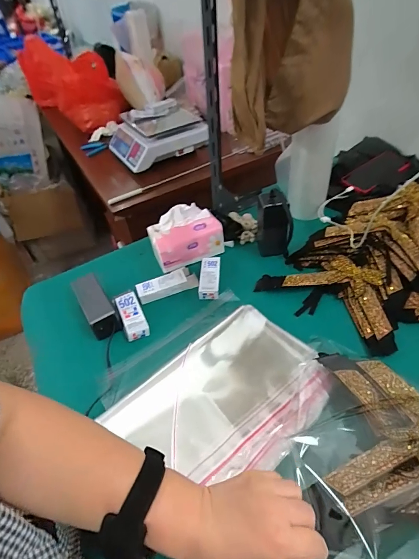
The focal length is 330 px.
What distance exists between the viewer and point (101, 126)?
145.4cm

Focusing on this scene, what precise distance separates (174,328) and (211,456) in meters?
0.24

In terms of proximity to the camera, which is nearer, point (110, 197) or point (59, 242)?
point (110, 197)

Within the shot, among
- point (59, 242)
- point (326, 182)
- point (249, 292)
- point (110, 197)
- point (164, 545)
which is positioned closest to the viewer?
point (164, 545)

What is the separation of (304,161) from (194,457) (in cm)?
62.1

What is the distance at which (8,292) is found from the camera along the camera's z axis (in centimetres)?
142.9

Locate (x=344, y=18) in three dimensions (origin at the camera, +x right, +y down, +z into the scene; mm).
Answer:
(186, -360, 457)

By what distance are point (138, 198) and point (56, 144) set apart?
1.29 m

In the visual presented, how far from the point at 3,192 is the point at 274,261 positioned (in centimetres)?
158.2

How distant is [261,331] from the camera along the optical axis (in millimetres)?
566

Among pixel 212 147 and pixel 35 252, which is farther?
pixel 35 252

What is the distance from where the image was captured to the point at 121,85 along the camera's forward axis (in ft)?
4.92

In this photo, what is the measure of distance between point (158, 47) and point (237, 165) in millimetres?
1364

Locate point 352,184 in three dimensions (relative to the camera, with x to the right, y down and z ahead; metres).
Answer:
(0.354, -0.236, 0.823)

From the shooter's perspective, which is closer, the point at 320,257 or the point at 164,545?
the point at 164,545

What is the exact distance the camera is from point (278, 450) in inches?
17.03

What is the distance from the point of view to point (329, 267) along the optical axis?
0.65m

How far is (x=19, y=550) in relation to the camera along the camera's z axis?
0.789ft

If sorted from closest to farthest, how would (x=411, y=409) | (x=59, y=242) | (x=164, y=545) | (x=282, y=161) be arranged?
(x=164, y=545) < (x=411, y=409) < (x=282, y=161) < (x=59, y=242)

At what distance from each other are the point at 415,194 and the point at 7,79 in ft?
7.67

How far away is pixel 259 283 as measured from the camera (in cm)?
66.7

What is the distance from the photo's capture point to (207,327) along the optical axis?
58.9cm

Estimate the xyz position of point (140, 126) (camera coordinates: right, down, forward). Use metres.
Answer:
(-0.252, -0.563, 1.215)
